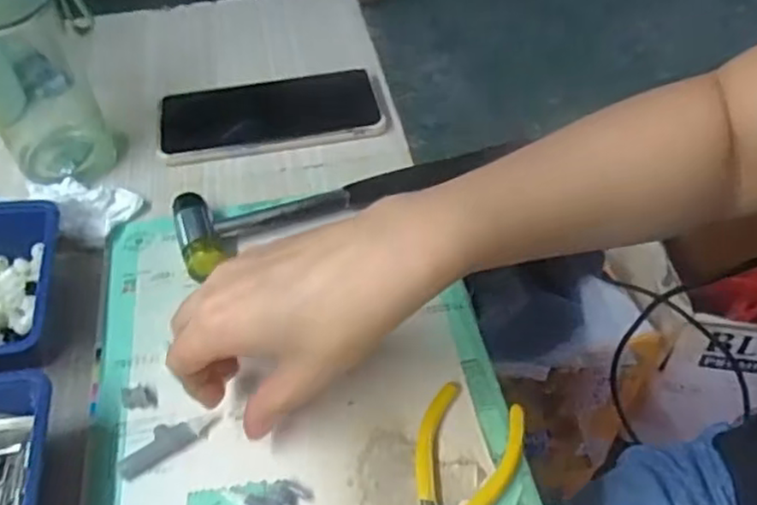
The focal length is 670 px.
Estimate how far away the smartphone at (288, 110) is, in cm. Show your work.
Edges: (159, 131), (380, 99)
Real span across the line of sight: about 16.5 cm
Span in pixels = sqrt((380 - 159)^2 + (131 - 99)^2) = 223 px
Depth = focal length * real span / span in pixels = 670 * 16.5 / 223 = 49.6 cm
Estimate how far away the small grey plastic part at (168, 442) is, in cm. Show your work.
Edges: (117, 473), (219, 412)
Real span across the line of sight: about 5.8 cm
Span in pixels = sqrt((219 - 117)^2 + (473 - 412)^2) = 119 px
Depth = focal length * real span / span in pixels = 670 * 5.8 / 119 = 32.7 cm
